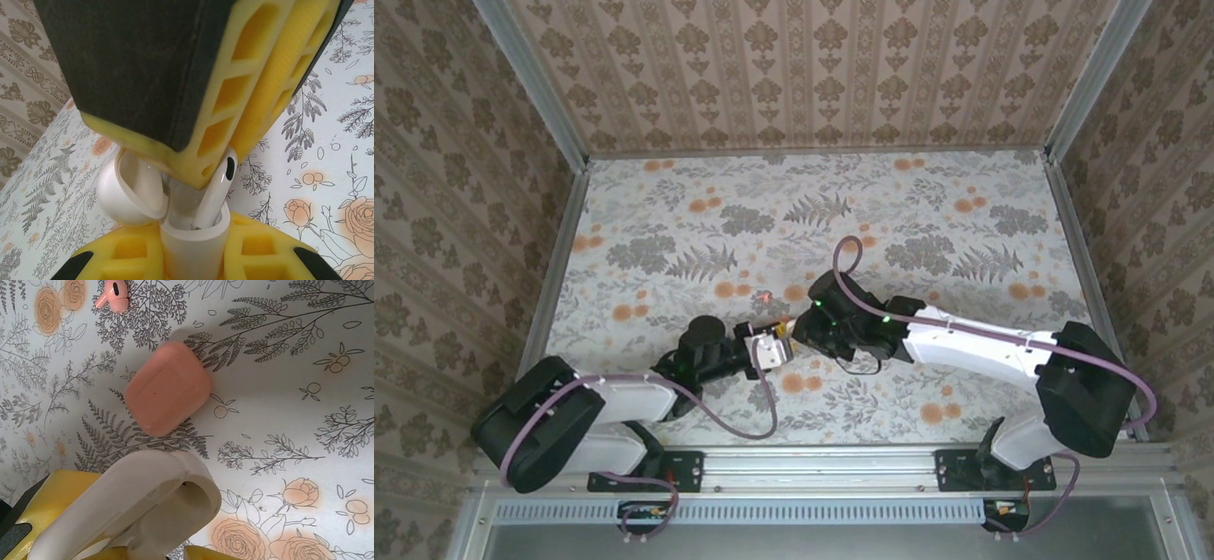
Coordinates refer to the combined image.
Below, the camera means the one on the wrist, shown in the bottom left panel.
What's the depth to the coral charging case at (168,387)? It's about 168 mm away.
Is the coral charging case at (168,387)'s width under 80 mm? Reply YES or NO. YES
Depth to the coral earbud at (113,294), please. 187 mm from the camera.
